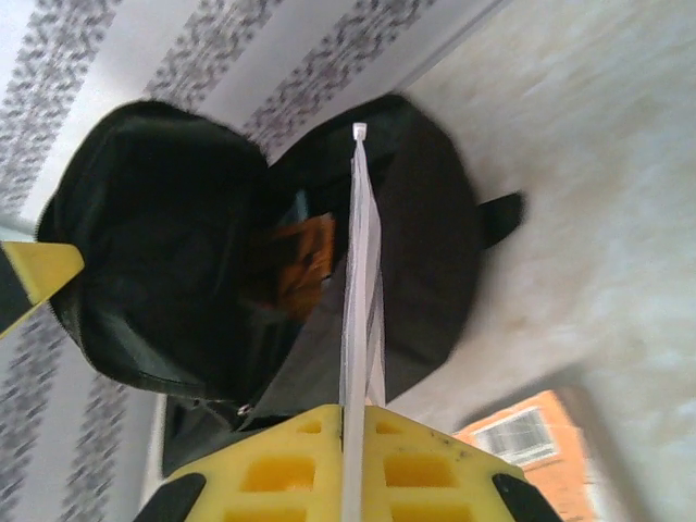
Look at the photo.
How far does the surface at column 53, row 46 sit from the surface at column 102, row 489 (inches)?
28.0 inches.
For the surface at column 252, row 51 and the surface at column 544, row 185, how much farther from the camera is the first (inches)?
7.1 inches.
10 inches — is the surface at column 102, row 489 closer than that to the camera?
No.
Quick one: depth of the surface at column 53, row 46 (inches)?
20.5 inches.
